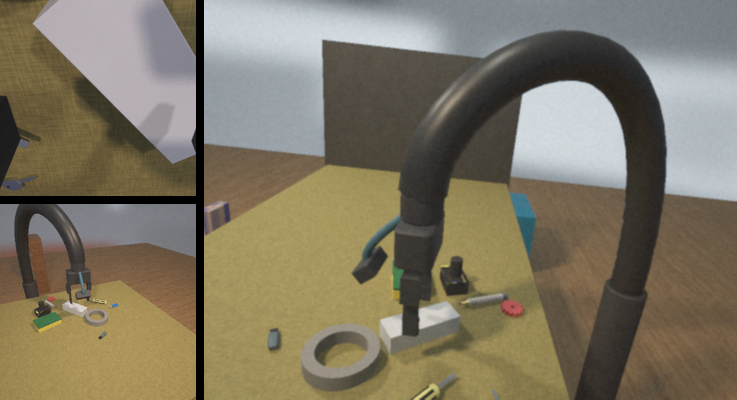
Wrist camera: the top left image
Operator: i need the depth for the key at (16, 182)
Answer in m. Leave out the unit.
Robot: 0.228
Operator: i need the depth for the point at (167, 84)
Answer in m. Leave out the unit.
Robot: 0.113
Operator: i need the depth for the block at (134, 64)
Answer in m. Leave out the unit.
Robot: 0.107
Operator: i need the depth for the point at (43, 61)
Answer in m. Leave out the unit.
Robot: 0.144
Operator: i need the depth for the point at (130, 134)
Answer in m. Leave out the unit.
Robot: 0.185
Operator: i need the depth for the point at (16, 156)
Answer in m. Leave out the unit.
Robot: 0.207
